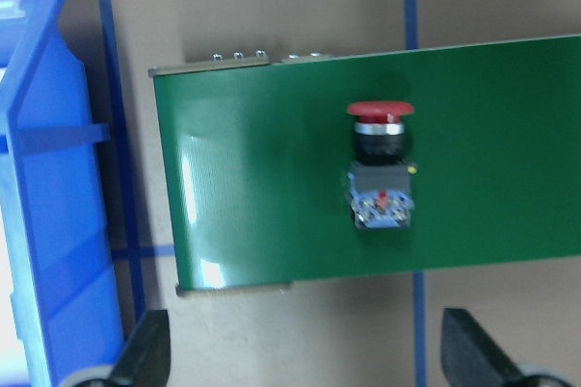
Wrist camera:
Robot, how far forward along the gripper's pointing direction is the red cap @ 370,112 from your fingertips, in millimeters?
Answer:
135mm.
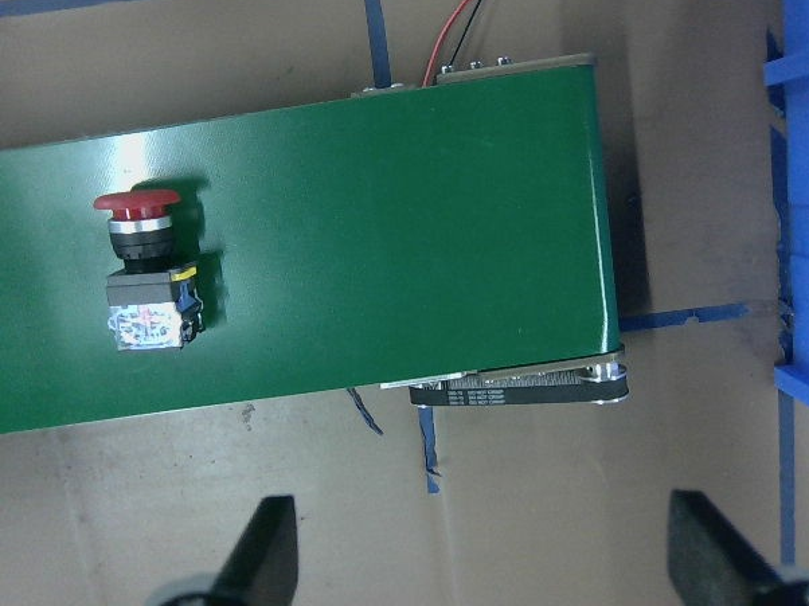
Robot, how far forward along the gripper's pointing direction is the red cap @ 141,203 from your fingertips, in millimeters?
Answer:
156mm.
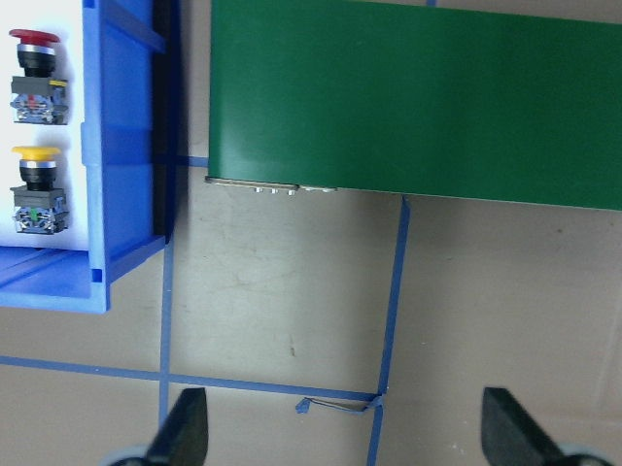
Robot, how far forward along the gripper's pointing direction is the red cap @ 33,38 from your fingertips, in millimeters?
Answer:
238mm.
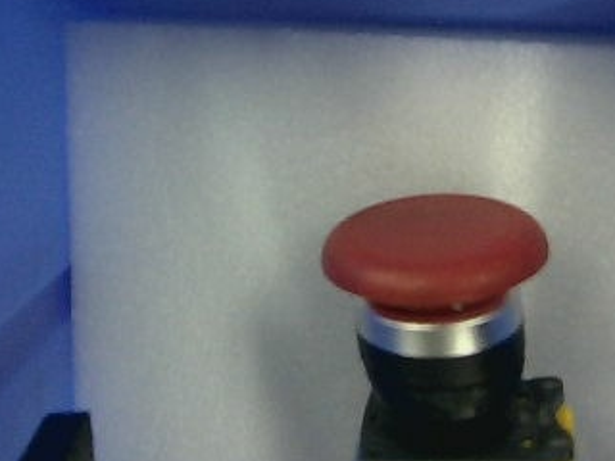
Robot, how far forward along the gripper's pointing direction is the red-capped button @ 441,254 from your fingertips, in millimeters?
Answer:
10mm.
